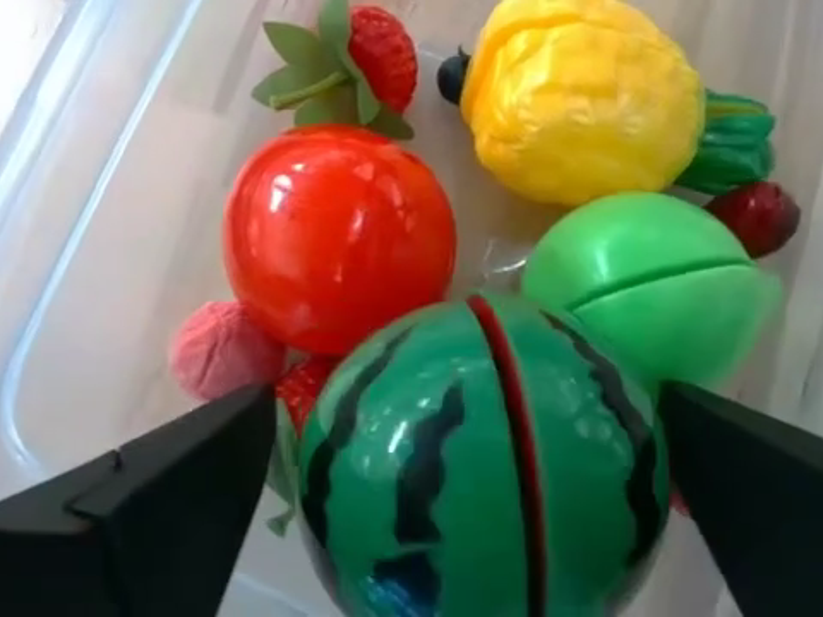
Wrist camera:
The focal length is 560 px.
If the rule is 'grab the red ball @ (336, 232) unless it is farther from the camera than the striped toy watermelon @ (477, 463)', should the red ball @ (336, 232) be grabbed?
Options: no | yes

no

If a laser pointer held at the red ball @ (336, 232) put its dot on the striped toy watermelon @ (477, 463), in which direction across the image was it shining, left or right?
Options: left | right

right

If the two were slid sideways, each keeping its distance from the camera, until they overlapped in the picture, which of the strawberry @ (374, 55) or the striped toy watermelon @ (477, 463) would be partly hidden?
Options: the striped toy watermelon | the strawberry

the strawberry

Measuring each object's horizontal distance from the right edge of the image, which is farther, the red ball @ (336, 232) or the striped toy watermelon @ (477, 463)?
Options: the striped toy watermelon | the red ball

the red ball

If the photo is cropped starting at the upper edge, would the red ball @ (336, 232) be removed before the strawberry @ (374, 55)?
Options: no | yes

no

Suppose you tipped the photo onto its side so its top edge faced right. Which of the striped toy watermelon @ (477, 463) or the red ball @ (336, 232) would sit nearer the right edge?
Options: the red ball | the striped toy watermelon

the red ball

